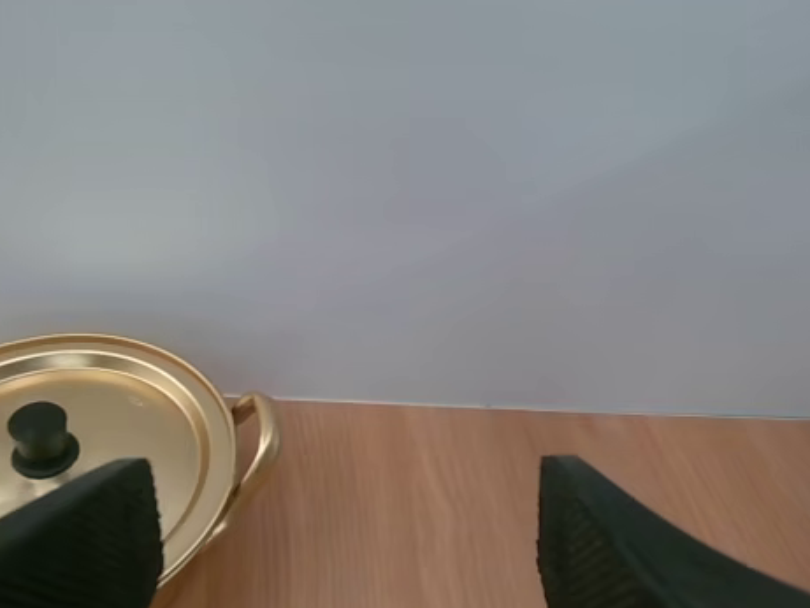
Please state where the round black knob is relative to the camera as three numbers (x, y, z) in millimeters, using axes x right, y down, z forward.

[-172, 64, 309]

pos of the lid relative to cam, x right, y down, z forward, in millimeters

[-177, 45, 308]

